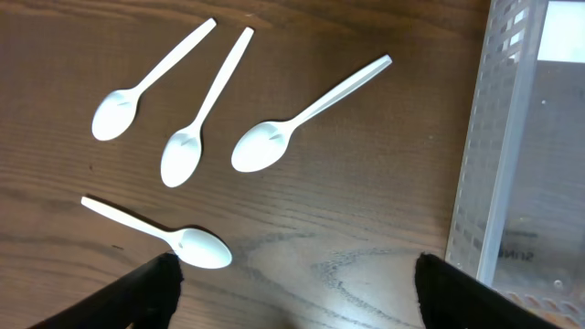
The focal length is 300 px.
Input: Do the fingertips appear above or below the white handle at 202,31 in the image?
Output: below
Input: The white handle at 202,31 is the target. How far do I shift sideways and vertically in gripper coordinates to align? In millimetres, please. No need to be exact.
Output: 86 millimeters left; 63 millimeters up
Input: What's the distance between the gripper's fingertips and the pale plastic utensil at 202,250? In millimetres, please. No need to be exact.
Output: about 221 millimeters
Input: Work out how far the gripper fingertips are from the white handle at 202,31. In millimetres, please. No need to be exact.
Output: about 253 millimeters
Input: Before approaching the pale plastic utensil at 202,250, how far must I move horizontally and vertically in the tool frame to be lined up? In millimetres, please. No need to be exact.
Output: 91 millimeters left; 132 millimeters down
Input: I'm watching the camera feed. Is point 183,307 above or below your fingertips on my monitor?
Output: below
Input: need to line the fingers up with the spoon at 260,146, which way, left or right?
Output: left
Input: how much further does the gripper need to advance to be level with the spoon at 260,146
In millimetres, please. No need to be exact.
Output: about 182 millimeters
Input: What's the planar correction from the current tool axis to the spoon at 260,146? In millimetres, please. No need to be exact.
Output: 31 millimeters left; 33 millimeters down
